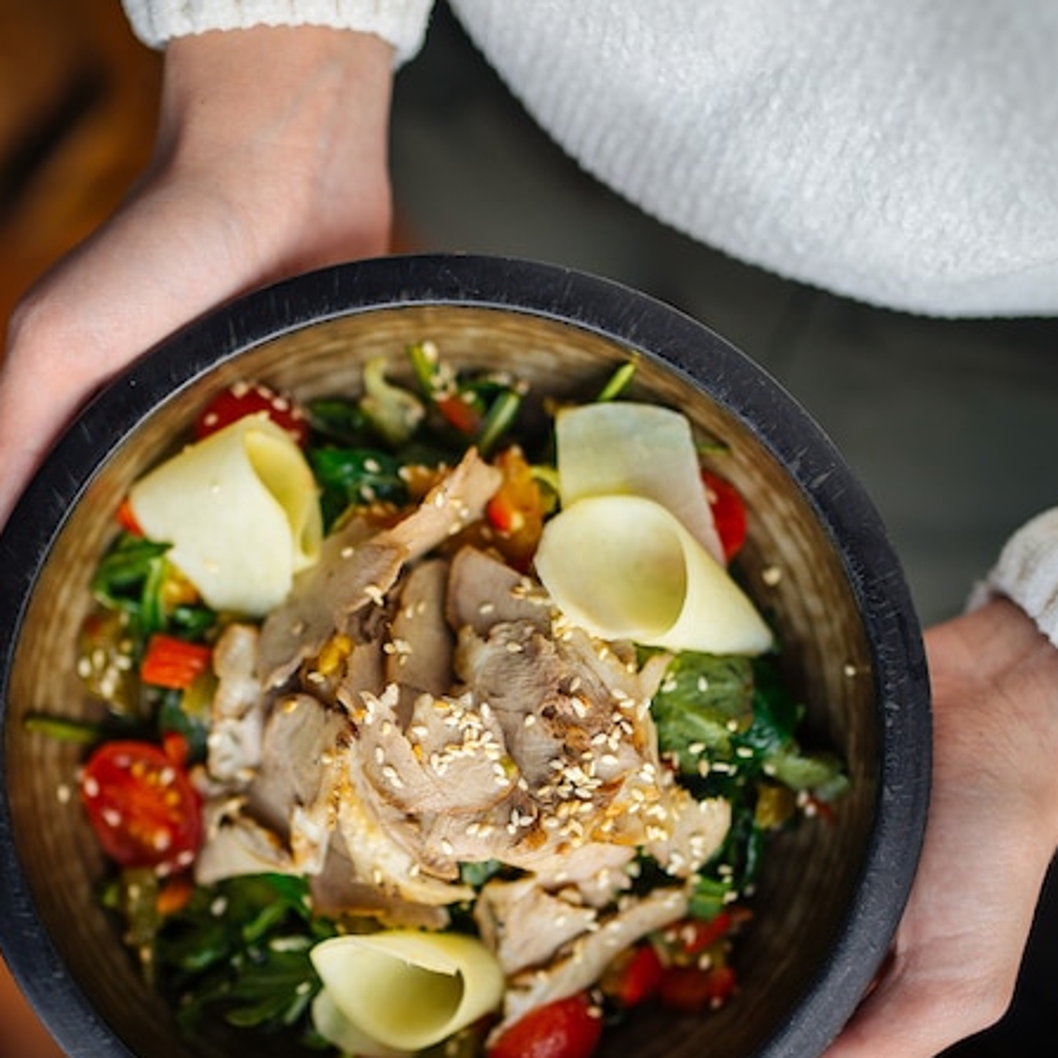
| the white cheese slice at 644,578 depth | 0.476 m |
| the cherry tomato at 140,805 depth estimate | 0.501 m |
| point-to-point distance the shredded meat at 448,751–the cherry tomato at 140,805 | 0.079 m |
